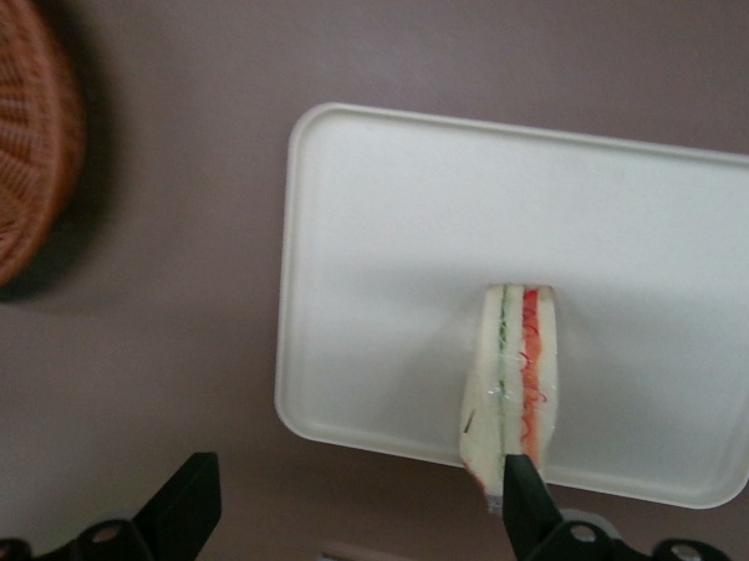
[request] Is the closest approach of the TCP's axis to the sandwich within 4 cm? Yes or no?
[reply] No.
[request] What is the distance that the fingertips are from the tray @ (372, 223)? Reply in plain English.
[reply] It measures 22.4 cm.
[request] What is the projected distance from the fingertips to the sandwich along the approach direction? Reply in plain English.
[reply] 14.7 cm ahead.
